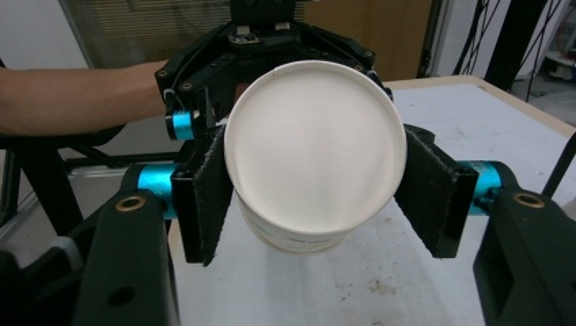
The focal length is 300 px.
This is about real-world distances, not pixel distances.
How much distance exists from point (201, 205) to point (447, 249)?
0.067 metres

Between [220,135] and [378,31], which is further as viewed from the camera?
[378,31]

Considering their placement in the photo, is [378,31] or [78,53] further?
[78,53]

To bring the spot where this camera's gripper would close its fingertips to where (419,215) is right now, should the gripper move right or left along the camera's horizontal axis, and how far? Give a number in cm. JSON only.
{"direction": "right", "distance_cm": 3.0}

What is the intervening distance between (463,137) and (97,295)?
0.461 meters

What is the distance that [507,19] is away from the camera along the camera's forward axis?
3.818 ft

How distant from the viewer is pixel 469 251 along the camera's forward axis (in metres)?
0.260

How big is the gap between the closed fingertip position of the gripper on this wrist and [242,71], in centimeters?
11.2

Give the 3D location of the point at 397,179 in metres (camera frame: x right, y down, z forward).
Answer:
(0.032, 0.005, 0.085)

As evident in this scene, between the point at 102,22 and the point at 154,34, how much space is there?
313mm

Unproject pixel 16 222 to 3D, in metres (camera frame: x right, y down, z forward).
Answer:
(-1.217, 0.268, 1.319)

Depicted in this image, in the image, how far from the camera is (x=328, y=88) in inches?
3.64

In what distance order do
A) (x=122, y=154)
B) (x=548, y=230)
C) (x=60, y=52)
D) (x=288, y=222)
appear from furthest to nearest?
(x=60, y=52)
(x=122, y=154)
(x=288, y=222)
(x=548, y=230)

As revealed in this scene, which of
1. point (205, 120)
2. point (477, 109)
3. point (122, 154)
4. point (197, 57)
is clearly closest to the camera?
point (205, 120)

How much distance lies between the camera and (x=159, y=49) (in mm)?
2091

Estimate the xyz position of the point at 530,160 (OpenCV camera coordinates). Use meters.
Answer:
(0.299, -0.002, 0.361)

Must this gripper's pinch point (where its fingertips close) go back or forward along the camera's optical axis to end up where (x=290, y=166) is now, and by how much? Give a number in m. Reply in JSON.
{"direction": "back", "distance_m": 0.023}

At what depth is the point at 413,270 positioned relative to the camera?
0.817 ft

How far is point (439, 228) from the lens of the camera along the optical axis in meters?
0.077

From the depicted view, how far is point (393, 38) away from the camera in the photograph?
178.7cm

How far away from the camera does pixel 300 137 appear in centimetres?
9.0

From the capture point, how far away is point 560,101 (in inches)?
76.00

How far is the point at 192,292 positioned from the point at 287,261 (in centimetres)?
8.4

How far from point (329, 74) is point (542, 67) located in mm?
3138

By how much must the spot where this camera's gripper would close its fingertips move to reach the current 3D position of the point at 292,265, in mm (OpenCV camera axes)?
(-4, 85, 149)

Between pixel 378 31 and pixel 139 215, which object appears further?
pixel 378 31

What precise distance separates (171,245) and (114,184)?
138.0 centimetres
